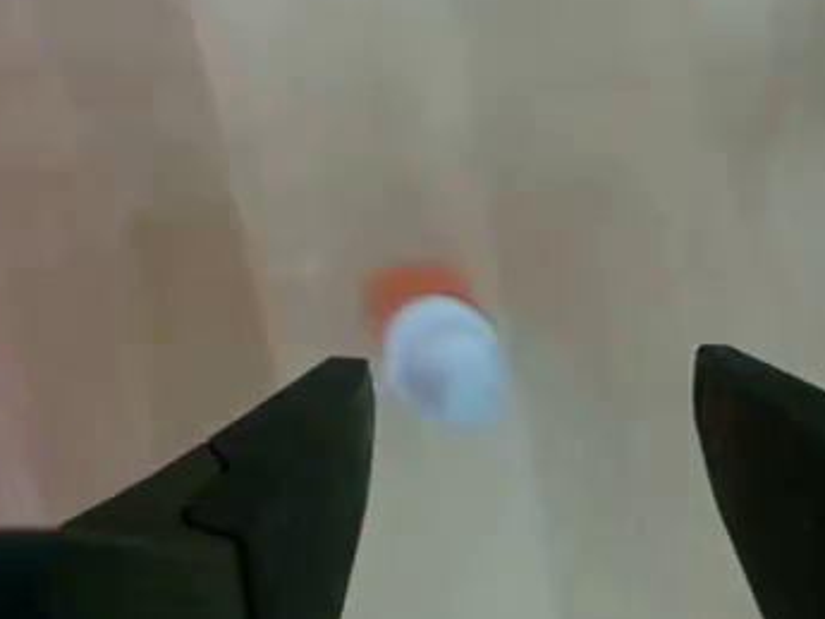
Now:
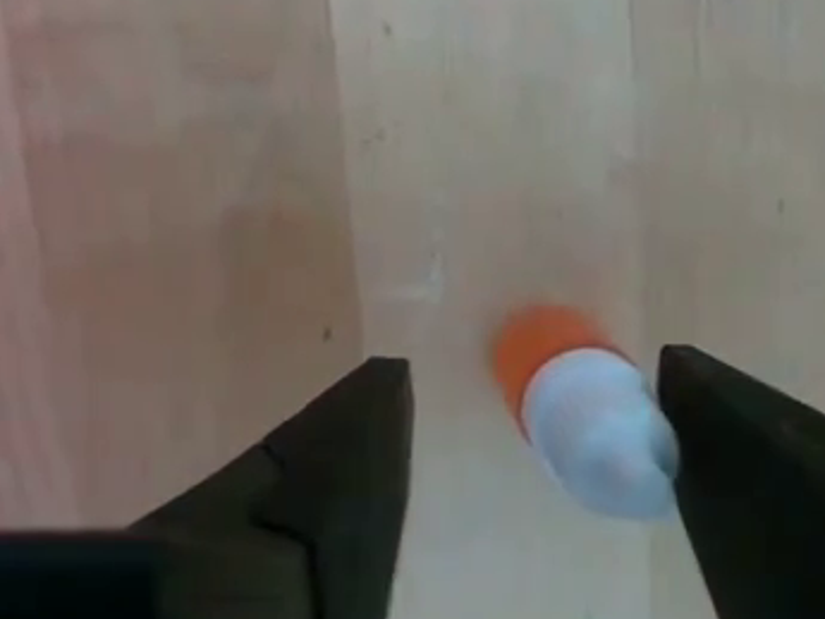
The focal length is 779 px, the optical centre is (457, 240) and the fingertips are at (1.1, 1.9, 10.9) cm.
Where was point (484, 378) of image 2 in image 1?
[362, 331]
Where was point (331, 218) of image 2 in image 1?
[220, 216]
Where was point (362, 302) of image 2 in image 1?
[257, 284]
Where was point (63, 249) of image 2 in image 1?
out of view
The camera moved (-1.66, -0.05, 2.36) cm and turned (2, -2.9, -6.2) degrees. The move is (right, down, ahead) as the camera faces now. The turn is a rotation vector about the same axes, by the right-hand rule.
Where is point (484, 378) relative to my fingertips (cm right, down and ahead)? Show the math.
Match in image 1: (362, 331)
Lens distortion: small
With the camera's turn undone = (362, 331) rotated by (-2, 2.9, 6.2) degrees = (391, 349)
Shift in x = 391 - 484 = -93 px
Pixels from centre = 391 - 457 = -66 px
Depth = (focal length · move right - pixels from centre · move ahead) / shift = (779 · (-1.66) - (-66) · 2.36) / (-93) = (-1293.14 - (-155.76)) / (-93) = -1137.38 / (-93) = 12.2 cm
Right of the camera = (x - centre x) · depth / focal length = (484 - 457) · 12.2 / 779 = 0.4 cm
Down from the camera = (y - centre y) · depth / focal length = (378 - 240) · 12.2 / 779 = 2.2 cm
Offset = (right, down, depth) - fingertips = (0.4, 2.2, 12.2) - (1.1, 1.9, 10.9) = (-0.7, 0.3, 1.3) cm
Between the fingers? maybe
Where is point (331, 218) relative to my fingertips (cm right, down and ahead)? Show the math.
Match in image 1: (220, 216)
Lens distortion: small
With the camera's turn undone = (220, 216) rotated by (-2, 2.9, 6.2) degrees = (265, 220)
Shift in x = 265 - 331 = -66 px
Pixels from centre = 265 - 457 = -192 px
Depth = (focal length · move right - pixels from centre · move ahead) / shift = (779 · (-1.66) - (-192) · 2.36) / (-66) = (-1293.14 - (-453.12)) / (-66) = -840.02 / (-66) = 12.7 cm
Right of the camera = (x - centre x) · depth / focal length = (331 - 457) · 12.7 / 779 = -2.1 cm
Down from the camera = (y - centre y) · depth / focal length = (218 - 240) · 12.7 / 779 = -0.4 cm
Offset = (right, down, depth) - fingertips = (-2.1, -0.4, 12.7) - (1.1, 1.9, 10.9) = (-3.2, -2.3, 1.8) cm
Between the fingers? no
